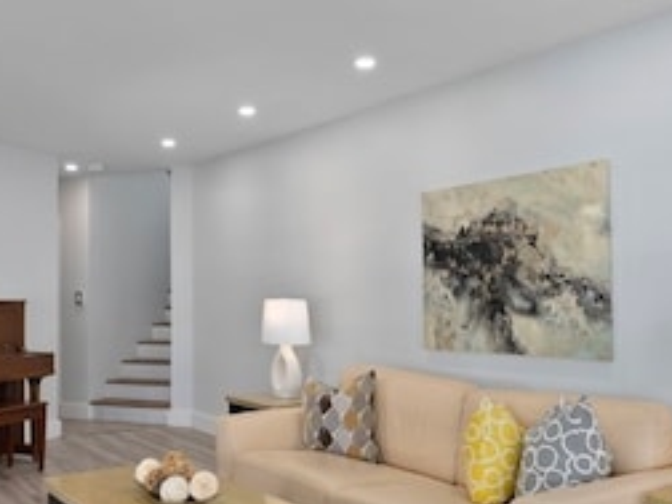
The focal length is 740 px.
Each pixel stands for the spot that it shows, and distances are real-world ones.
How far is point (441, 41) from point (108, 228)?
494 cm

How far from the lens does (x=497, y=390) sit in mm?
3572

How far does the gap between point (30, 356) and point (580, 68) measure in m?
3.96

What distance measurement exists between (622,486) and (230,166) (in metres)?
4.47

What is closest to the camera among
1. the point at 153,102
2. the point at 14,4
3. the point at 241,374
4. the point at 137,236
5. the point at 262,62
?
the point at 14,4

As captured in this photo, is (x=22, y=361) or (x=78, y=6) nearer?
(x=78, y=6)

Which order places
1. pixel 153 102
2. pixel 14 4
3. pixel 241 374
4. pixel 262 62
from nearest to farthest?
pixel 14 4 < pixel 262 62 < pixel 153 102 < pixel 241 374

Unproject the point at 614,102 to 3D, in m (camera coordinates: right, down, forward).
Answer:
(1.27, -0.67, 3.45)

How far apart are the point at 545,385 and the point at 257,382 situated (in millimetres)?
2776

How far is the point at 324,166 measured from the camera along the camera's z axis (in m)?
5.26

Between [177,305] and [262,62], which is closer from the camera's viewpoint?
[262,62]

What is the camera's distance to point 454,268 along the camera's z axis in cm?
417

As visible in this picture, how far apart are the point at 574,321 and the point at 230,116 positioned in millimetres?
2709

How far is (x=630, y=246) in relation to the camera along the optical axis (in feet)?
11.0

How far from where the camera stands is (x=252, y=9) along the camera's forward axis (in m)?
3.28

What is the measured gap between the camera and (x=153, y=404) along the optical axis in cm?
696

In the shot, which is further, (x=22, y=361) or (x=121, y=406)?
(x=121, y=406)

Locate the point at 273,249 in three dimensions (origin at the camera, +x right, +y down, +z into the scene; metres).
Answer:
(-0.49, -0.01, 5.73)

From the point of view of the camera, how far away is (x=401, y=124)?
4.62 metres

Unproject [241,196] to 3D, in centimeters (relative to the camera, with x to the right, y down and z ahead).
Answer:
(-79, -45, 614)

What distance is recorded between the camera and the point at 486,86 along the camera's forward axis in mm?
4067

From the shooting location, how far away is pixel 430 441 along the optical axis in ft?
11.4

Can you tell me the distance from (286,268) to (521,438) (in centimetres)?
292
